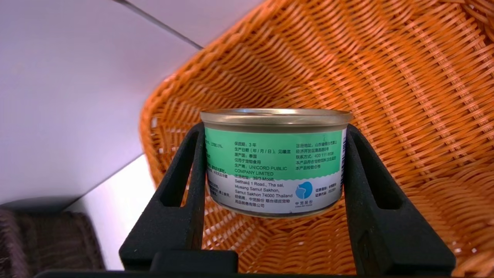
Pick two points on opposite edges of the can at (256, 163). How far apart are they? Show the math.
True size ≈ 5.8 cm
Endpoints: (207, 163), (344, 163)
Apparent size = 344 - 207 = 137 px
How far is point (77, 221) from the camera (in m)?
0.360
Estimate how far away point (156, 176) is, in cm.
20.5
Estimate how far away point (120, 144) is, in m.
0.284
